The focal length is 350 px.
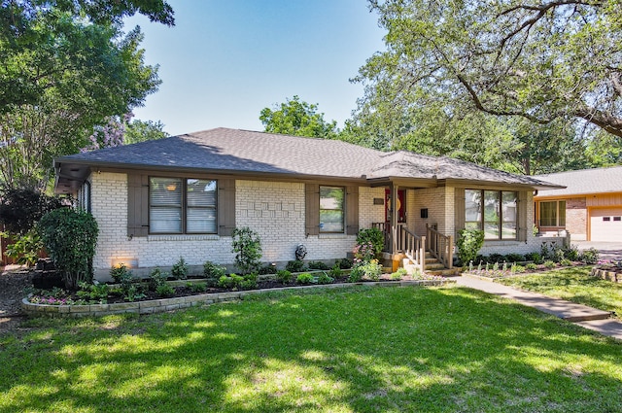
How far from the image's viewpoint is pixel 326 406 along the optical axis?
326 cm

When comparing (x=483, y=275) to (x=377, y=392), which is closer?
(x=377, y=392)

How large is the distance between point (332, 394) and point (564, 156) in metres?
36.9

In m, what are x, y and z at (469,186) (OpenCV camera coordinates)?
(5.16, -0.66, 11.50)

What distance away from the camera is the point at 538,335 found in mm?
5328

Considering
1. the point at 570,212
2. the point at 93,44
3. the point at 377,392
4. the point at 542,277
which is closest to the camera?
the point at 377,392

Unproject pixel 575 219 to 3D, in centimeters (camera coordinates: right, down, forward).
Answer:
(1760, 84, 2353)

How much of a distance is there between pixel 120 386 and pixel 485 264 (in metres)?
10.6

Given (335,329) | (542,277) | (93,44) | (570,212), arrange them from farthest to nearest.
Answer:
(570,212)
(93,44)
(542,277)
(335,329)

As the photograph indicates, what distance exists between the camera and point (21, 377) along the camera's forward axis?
380 centimetres

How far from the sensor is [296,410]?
3203mm

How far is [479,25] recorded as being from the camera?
863cm

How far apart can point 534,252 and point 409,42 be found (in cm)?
899

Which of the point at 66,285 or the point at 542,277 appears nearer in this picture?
the point at 66,285

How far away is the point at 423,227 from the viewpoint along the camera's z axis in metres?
11.9

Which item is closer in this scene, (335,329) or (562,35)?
(335,329)

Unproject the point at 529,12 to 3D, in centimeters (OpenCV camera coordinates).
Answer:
(562, -501, 912)

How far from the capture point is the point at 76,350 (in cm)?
453

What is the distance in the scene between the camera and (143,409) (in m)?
3.21

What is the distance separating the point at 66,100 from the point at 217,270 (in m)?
11.1

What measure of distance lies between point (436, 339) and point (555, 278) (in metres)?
6.87

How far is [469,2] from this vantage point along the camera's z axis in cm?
901

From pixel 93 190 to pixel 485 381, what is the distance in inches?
332
